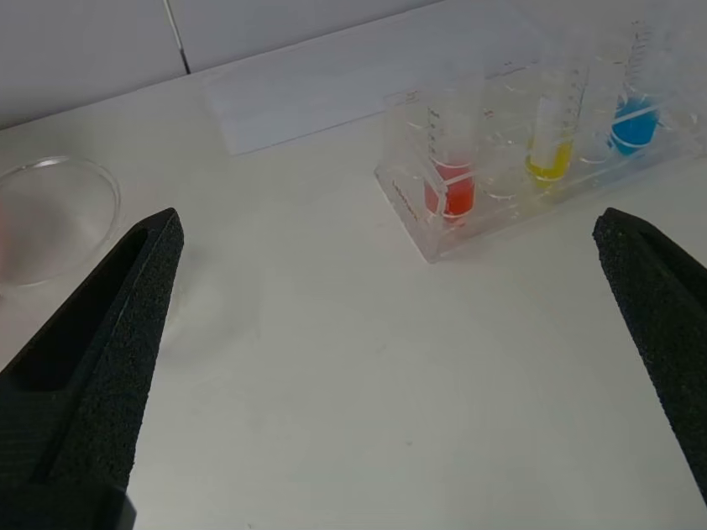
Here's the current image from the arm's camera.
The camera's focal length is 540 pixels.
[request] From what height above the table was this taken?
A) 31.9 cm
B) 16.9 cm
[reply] A)
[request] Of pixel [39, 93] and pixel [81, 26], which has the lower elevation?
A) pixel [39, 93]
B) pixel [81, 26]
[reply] A)
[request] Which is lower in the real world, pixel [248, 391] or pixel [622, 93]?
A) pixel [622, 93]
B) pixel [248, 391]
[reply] B)
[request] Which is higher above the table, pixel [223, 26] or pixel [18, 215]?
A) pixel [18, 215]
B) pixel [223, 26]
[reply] A)
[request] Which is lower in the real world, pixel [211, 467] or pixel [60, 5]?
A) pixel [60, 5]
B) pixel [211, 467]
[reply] B)
